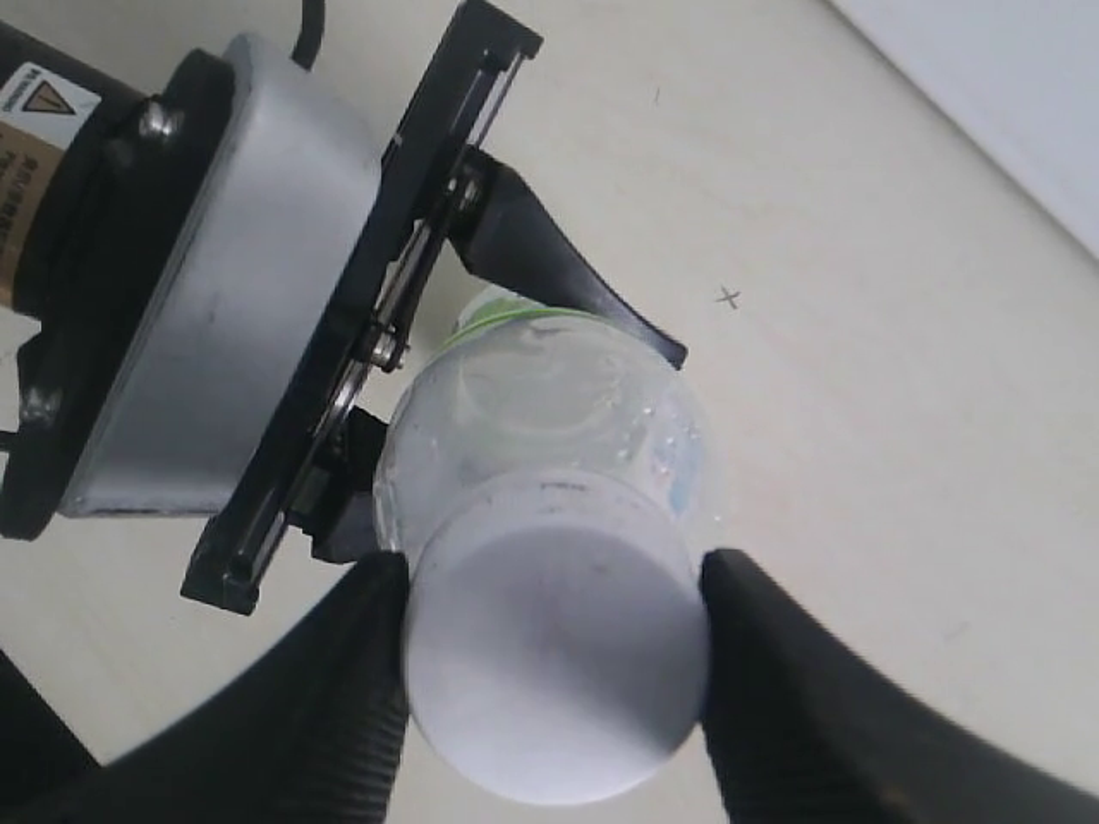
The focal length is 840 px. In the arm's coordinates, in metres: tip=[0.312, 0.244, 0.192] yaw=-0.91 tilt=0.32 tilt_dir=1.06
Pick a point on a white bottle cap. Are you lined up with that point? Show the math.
White bottle cap: at (558, 630)
Where the gripper would land: (558, 616)
Gap right in the picture ≈ 0.001 m
Gap up in the picture ≈ 0.003 m
Picture right, in the arm's axes = (cos(yaw), sin(yaw)) = (cos(-0.91), sin(-0.91)) = (0.614, -0.790)
Picture up, in the arm's axes = (-sin(yaw), cos(yaw)) = (0.790, 0.614)
Move = gap right × picture right + gap up × picture up = 0.001 × (0.614, -0.790) + 0.003 × (0.790, 0.614) = (0.003, 0.001) m
New position = tip + move = (0.312, 0.244) + (0.003, 0.001) = (0.315, 0.245) m
Length of the move = √(0.003² + 0.001²) = 0.003 m
Lined up (within 0.02 m)? 0.003 < 0.02, so yes
